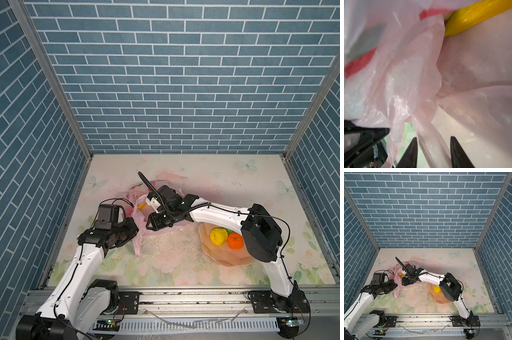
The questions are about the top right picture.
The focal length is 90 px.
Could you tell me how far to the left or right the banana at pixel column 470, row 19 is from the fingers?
5.3 centimetres right.
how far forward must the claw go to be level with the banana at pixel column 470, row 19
Close to 9.1 centimetres.
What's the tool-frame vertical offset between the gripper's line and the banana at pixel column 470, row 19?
Should be 10.8 centimetres up.
